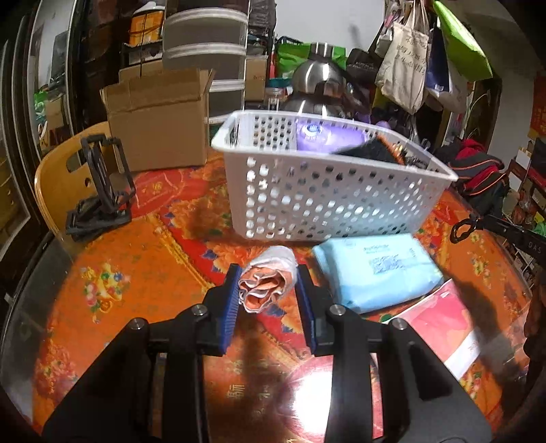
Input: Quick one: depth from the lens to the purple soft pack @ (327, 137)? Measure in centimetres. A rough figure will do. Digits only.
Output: 29
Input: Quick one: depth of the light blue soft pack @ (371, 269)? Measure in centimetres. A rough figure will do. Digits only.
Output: 19
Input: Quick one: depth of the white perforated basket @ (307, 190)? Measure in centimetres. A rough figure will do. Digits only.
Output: 19
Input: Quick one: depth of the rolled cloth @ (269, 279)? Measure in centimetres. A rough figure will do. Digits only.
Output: 11
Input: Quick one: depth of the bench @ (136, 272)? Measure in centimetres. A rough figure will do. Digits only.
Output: 20
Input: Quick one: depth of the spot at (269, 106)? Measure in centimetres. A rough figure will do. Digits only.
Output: 53
